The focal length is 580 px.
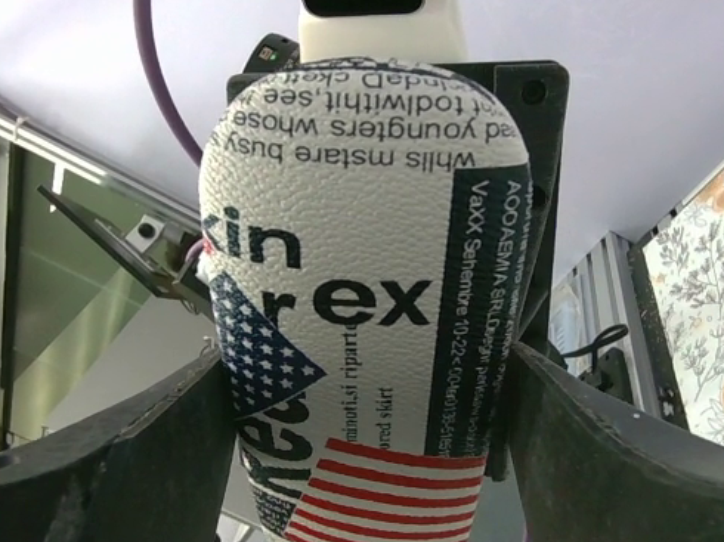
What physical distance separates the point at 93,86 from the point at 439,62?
734 mm

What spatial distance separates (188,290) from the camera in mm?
522

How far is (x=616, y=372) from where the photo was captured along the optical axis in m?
0.575

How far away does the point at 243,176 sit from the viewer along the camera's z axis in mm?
98

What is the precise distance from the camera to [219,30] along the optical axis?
703 millimetres

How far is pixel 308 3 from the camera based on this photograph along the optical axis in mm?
197

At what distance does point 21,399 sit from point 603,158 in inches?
185.95

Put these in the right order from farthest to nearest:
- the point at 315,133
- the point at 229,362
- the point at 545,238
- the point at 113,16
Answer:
1. the point at 113,16
2. the point at 545,238
3. the point at 229,362
4. the point at 315,133

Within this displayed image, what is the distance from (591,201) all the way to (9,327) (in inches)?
157.10

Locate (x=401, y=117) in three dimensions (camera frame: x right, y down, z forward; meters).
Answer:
(0.006, -0.024, 0.092)

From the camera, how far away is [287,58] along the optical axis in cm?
27.2

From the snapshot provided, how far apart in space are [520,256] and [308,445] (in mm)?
64

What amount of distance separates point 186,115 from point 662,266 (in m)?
0.620

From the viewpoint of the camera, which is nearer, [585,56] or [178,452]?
[178,452]

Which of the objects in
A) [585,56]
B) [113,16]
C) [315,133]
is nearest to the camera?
[315,133]

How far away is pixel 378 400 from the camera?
4.76 inches

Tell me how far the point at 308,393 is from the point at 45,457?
0.178 feet

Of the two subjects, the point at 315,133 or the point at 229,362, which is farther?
the point at 229,362

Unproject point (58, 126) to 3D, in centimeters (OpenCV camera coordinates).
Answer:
(-44.3, -21.1, 85.0)

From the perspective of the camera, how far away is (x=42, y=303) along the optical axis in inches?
138.68

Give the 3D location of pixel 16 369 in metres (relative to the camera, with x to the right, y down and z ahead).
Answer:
(-2.433, 0.699, 4.082)

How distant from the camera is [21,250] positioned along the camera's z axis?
3268mm

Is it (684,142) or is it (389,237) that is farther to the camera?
(684,142)
